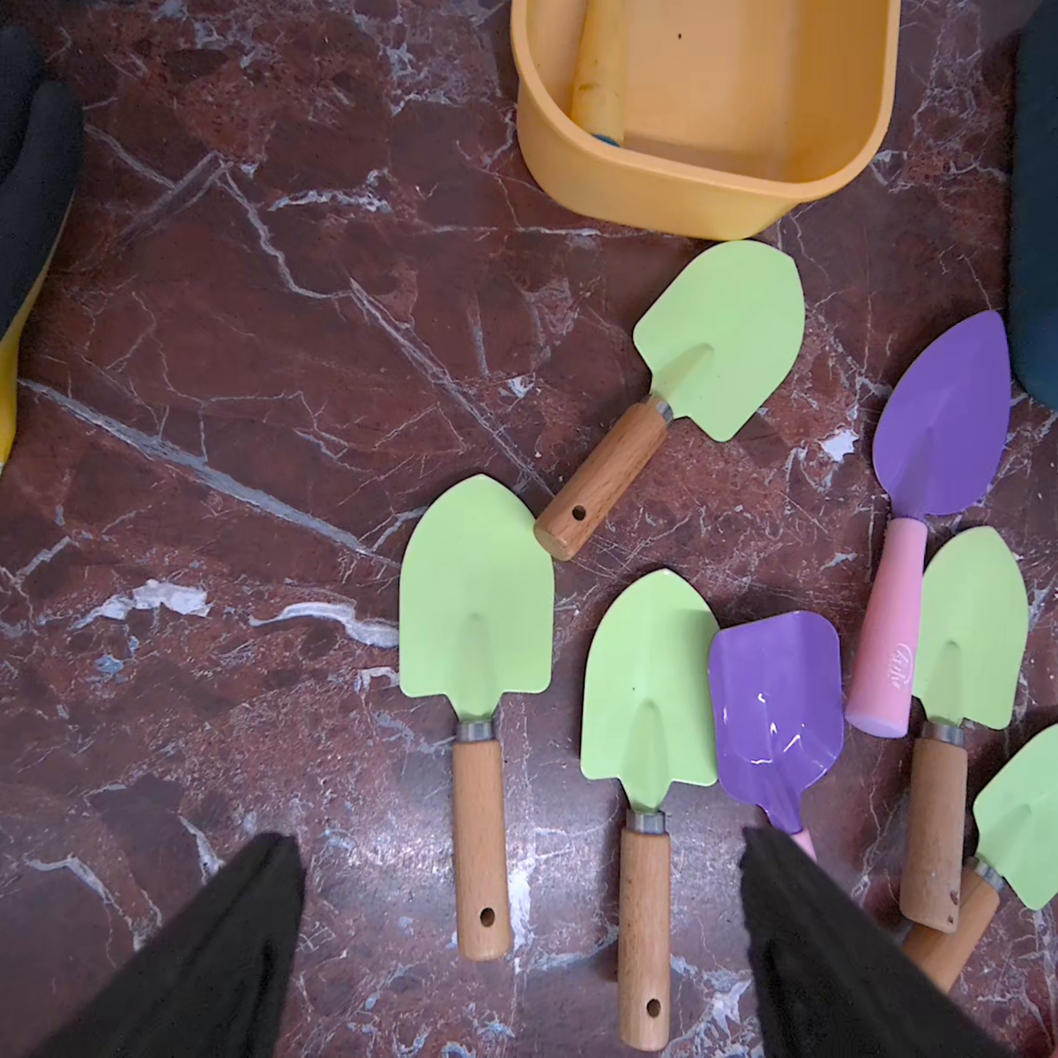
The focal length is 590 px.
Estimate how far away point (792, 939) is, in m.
0.077
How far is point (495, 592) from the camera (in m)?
0.282
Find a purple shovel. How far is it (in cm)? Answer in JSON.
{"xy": [940, 438], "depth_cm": 31.7}
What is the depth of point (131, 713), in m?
0.261
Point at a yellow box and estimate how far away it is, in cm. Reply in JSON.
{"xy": [758, 82], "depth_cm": 30.8}
